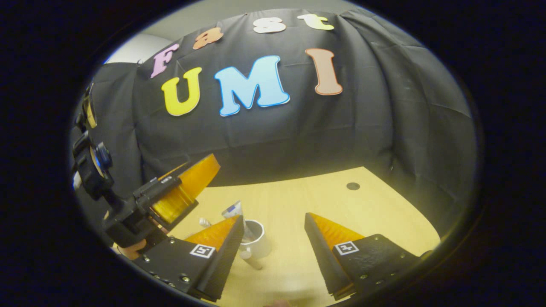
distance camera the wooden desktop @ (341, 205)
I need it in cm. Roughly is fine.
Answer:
I'd estimate 47 cm.
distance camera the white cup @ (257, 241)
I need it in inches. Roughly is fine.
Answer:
11 in from the camera.
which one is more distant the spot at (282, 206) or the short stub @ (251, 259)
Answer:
It would be the spot at (282, 206).
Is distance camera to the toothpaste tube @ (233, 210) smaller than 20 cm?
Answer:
nope
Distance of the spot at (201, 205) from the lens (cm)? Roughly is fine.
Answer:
It's about 63 cm away.
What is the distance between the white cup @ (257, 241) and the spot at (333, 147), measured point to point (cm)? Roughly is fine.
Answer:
My estimate is 77 cm.
